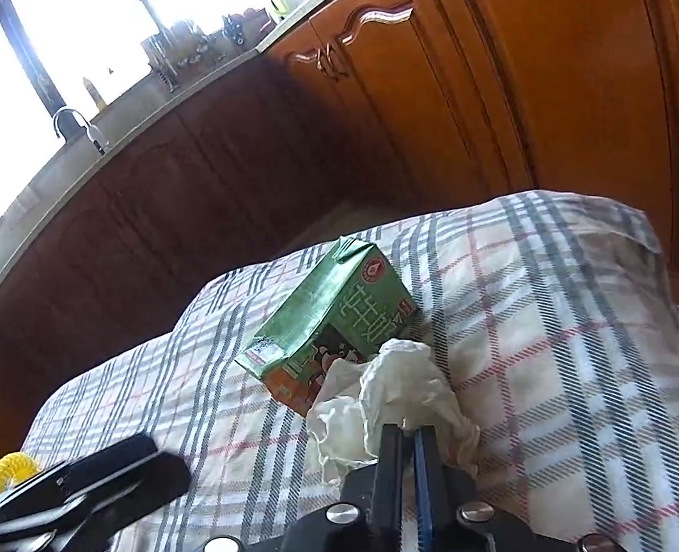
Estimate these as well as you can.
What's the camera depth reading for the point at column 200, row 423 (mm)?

236 mm.

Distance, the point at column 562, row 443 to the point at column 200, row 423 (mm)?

216 mm.

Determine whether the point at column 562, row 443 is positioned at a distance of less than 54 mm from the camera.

Nope.

